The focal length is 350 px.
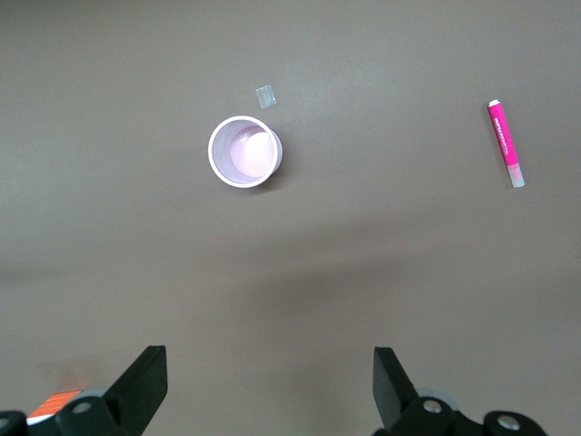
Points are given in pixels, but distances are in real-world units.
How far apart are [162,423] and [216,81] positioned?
2.013 ft

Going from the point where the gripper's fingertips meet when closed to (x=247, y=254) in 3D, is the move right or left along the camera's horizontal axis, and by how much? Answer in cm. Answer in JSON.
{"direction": "left", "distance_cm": 6.5}

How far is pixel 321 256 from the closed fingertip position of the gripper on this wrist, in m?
0.406

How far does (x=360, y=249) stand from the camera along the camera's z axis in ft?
1.836

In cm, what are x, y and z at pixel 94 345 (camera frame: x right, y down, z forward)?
(-35.7, 22.3, 62.8)

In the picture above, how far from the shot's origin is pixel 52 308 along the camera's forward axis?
0.619m

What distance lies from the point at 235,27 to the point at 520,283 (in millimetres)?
587

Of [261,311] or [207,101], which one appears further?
[261,311]

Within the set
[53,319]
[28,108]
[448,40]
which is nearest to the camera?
[448,40]

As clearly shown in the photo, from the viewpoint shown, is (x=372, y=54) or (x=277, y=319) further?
(x=277, y=319)

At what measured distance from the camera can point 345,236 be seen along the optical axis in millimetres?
557

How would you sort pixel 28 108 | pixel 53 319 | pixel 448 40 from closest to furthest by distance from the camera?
pixel 448 40 < pixel 28 108 < pixel 53 319

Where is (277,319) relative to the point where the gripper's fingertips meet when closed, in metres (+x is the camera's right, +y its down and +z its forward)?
(-0.017, 0.102, 0.429)

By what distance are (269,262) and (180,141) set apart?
238 mm

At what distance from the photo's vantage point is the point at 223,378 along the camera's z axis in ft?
2.042

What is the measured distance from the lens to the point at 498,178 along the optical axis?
1.720ft

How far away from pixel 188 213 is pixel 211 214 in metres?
0.039

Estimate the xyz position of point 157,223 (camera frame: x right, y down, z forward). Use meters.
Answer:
(-0.222, 0.003, 0.575)

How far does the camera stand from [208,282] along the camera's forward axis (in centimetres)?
58.8

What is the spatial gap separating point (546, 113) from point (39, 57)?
76.0 cm

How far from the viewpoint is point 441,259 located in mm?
554

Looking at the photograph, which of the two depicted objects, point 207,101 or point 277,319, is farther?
point 277,319

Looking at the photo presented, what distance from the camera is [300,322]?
591 mm

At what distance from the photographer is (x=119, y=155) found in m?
0.557

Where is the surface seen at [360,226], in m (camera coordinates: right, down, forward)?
(0.106, 0.007, 0.553)

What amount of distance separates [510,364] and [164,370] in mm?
623

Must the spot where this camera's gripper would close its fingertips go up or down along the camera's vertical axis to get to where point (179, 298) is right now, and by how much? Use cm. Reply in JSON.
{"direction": "down", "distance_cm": 6.8}
